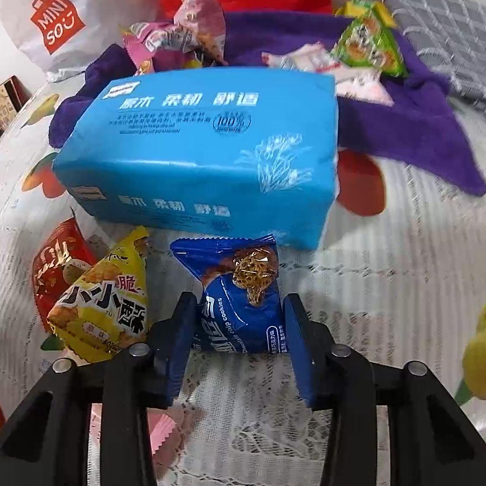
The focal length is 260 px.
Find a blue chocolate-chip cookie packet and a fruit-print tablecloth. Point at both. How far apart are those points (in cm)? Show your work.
Blue chocolate-chip cookie packet: at (227, 258), depth: about 12.0 cm
Fruit-print tablecloth: at (385, 283), depth: about 12.6 cm
Difference across the image: about 8.6 cm
Depth difference = 12.6 - 12.0 = 0.6 cm
Total distance = sqrt(difference across the image^2 + depth difference^2) = sqrt(8.6^2 + 0.6^2) = 8.6 cm
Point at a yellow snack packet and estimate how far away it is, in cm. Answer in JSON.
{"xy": [107, 305], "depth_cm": 9.6}
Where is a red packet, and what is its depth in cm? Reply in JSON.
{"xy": [57, 266], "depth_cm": 12.6}
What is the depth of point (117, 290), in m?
0.103
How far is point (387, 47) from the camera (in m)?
0.171
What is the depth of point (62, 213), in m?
0.176
